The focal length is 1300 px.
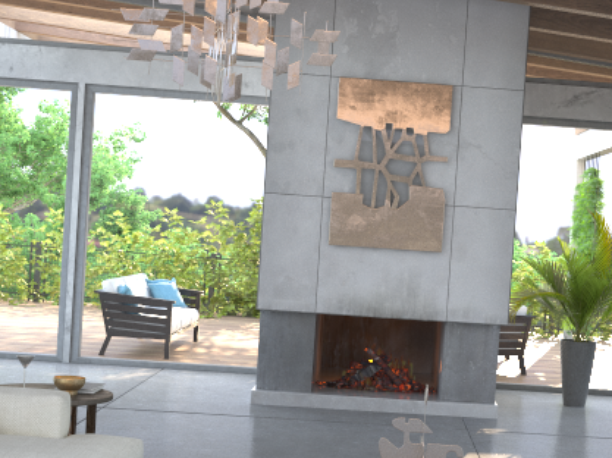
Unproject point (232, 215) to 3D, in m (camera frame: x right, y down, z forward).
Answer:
(-0.70, -0.13, 12.77)

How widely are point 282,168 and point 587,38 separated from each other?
9.42 feet

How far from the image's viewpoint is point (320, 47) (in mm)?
5050

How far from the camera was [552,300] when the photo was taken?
12074 millimetres

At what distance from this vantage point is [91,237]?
42.1 feet

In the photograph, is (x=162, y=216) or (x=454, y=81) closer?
(x=454, y=81)

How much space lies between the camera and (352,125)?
1055cm

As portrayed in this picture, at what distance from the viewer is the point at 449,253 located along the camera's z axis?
1050 cm

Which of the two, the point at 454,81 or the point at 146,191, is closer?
the point at 454,81

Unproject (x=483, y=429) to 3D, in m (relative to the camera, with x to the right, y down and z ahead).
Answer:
(1.36, 1.54, 9.87)

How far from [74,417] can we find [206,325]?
559 centimetres

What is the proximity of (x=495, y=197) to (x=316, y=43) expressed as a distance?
1897 mm

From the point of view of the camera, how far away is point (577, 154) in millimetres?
12578

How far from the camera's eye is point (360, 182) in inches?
414

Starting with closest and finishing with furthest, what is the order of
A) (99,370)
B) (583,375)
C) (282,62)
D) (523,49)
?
1. (282,62)
2. (523,49)
3. (583,375)
4. (99,370)

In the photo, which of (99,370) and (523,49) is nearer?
(523,49)

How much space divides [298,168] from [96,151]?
3.00 meters

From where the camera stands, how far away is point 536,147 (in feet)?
41.4

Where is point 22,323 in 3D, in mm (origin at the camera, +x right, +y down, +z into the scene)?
(-2709, 920, 12881)

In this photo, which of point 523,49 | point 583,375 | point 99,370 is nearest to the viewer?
point 523,49

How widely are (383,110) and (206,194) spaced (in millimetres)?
2842

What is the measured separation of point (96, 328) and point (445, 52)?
4582 millimetres

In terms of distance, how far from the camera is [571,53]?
473 inches
